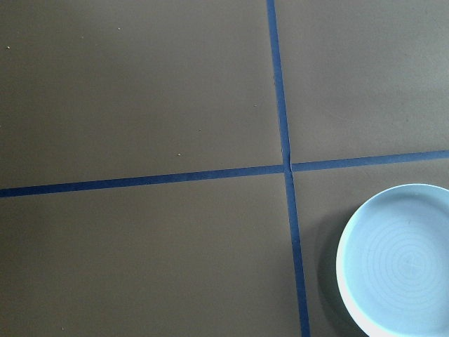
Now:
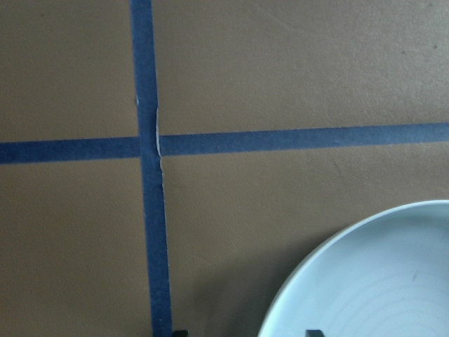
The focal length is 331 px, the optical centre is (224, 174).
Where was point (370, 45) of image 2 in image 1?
[377, 122]
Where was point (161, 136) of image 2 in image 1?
[292, 164]
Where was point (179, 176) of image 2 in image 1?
[297, 182]
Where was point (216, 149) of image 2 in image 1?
[312, 170]
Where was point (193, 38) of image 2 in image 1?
[300, 125]
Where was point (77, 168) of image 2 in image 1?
[255, 180]
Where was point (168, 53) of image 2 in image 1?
[290, 131]
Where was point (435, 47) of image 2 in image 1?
[408, 120]
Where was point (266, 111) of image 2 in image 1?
[333, 153]
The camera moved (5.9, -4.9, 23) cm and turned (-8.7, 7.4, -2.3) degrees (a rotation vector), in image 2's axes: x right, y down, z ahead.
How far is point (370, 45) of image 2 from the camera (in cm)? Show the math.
In image 1: (377, 122)
Lens distortion: small
Without the rotation = (377, 122) rotated by (8.7, -7.4, 2.3) degrees = (335, 78)
Parallax in x = 335 - 370 = -35 px
Pixels from centre = 335 - 224 = 111 px
Depth = (focal length * move right - pixels from centre * move ahead) / parallax = (331 * 5.9 - 111 * 23) / (-35) = (1952.9 - 2553) / (-35) = -600.1 / (-35) = 17.1 cm
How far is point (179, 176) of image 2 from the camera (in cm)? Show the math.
In image 1: (297, 182)
Lens distortion: small
Without the rotation = (297, 182) rotated by (8.7, -7.4, 2.3) degrees = (254, 134)
Parallax in x = 254 - 179 = 75 px
Pixels from centre = 254 - 224 = 30 px
Depth = (focal length * move right - pixels from centre * move ahead) / parallax = (331 * 5.9 - 30 * 23) / 75 = (1952.9 - 690) / 75 = 1262.9 / 75 = 16.8 cm
